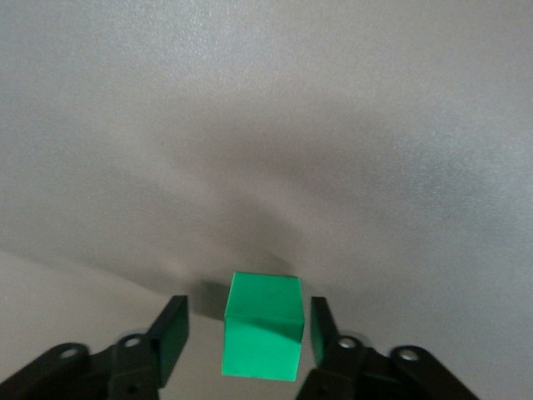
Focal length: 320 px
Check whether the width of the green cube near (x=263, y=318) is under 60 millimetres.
yes
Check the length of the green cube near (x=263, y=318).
45 millimetres
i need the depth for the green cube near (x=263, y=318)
129 millimetres
